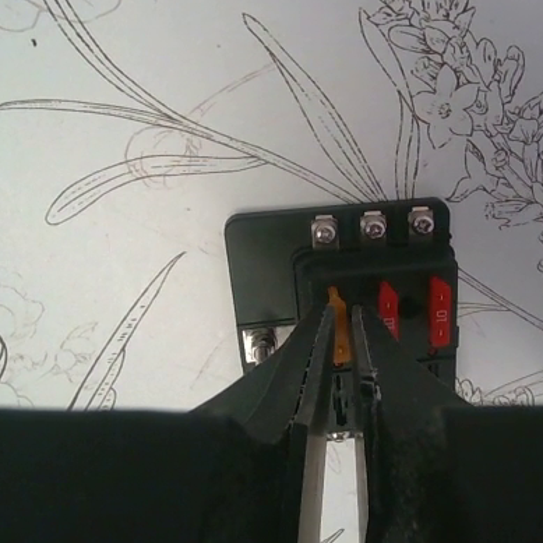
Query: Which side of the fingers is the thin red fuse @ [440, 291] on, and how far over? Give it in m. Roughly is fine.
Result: right: 0.03 m
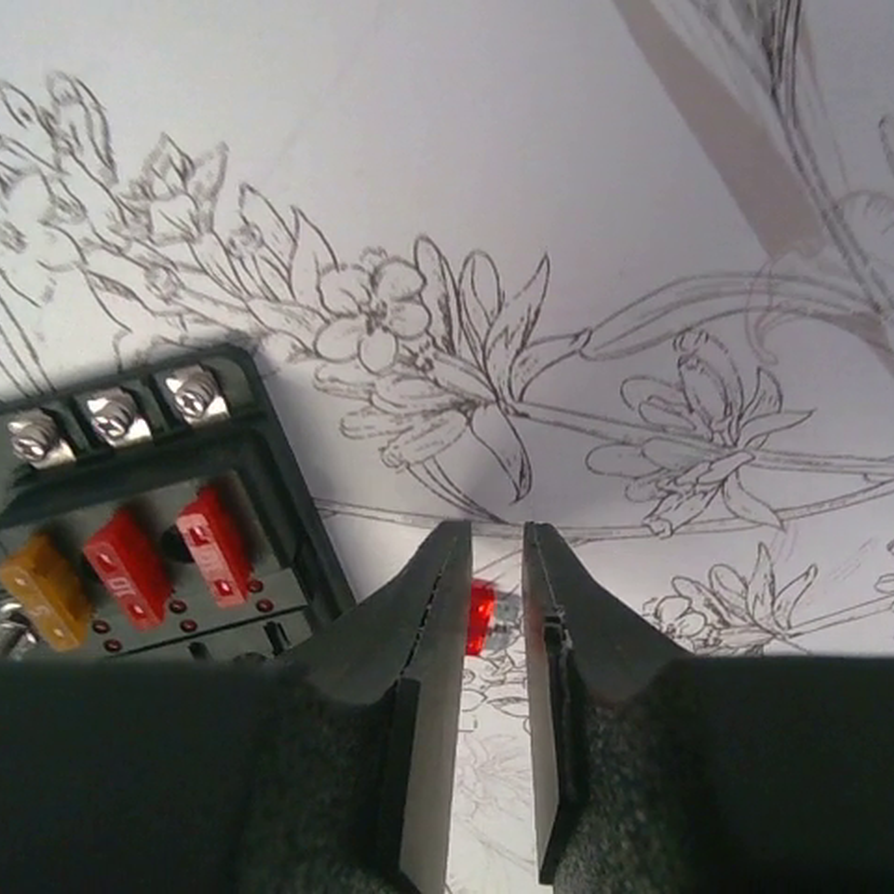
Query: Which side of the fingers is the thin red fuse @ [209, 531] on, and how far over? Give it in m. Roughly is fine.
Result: left: 0.04 m
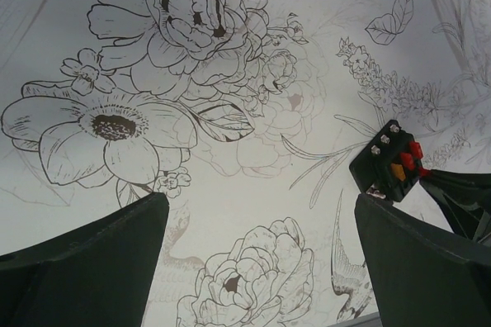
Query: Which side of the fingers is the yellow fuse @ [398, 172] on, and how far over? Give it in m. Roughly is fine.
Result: right: 0.13 m
